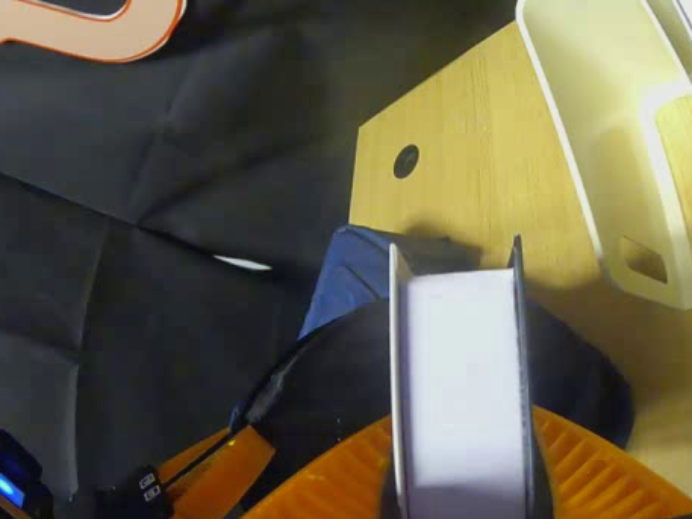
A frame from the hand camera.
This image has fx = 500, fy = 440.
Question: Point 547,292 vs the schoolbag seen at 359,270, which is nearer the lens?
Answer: Point 547,292

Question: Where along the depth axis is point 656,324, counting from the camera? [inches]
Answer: About 12.4 in

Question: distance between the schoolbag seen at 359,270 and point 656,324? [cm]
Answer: About 29.0 cm

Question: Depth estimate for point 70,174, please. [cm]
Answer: About 74.6 cm

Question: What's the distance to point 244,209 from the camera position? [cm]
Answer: About 89.0 cm

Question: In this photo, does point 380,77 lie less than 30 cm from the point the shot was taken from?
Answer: No

